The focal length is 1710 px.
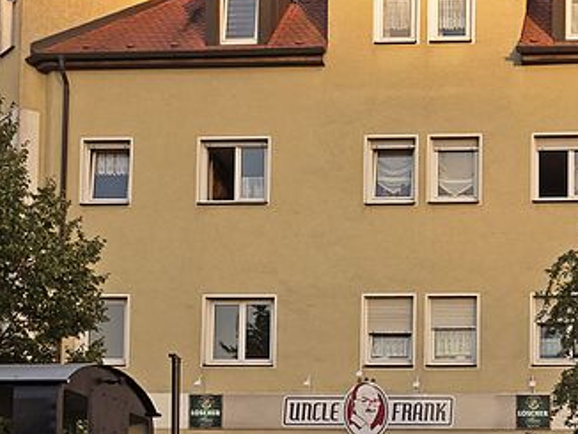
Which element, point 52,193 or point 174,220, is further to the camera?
point 174,220

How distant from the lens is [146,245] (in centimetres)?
3460

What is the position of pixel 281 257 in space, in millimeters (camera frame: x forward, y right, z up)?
(34062, -155, -810)

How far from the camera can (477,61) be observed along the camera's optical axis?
3403 cm

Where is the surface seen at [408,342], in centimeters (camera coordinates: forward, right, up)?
(3341, 234, -246)

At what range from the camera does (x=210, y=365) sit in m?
33.7

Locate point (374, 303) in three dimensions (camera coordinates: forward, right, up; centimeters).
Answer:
(3371, 170, -171)

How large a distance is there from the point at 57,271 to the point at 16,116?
28.8 feet

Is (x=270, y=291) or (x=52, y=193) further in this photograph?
(x=270, y=291)

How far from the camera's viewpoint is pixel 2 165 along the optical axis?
91.6ft

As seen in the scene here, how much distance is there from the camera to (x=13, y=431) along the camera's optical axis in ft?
67.7

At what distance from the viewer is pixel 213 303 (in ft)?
112

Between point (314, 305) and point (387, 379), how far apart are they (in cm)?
206

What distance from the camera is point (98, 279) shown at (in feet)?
93.7

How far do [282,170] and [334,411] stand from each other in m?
4.96

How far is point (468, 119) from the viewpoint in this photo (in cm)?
3389

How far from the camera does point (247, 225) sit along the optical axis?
34.3m

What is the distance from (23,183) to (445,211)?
9180 mm

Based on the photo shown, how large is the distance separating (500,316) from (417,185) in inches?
122

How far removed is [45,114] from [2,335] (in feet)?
31.6
